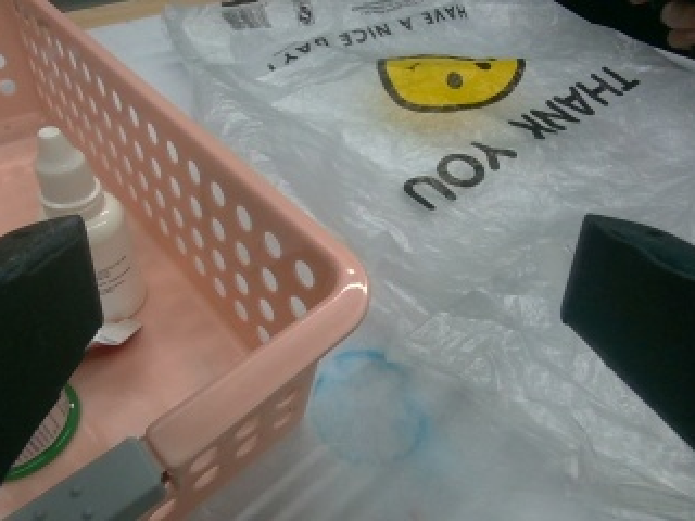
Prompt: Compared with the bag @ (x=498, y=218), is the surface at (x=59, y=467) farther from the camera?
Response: no

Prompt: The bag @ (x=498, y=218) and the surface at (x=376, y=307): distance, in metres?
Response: 0.102 m

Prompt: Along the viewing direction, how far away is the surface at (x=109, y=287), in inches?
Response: 6.8 in

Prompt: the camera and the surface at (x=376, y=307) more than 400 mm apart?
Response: no

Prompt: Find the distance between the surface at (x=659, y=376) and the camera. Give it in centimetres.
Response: 7.1 cm

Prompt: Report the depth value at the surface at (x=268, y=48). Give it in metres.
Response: 0.364 m

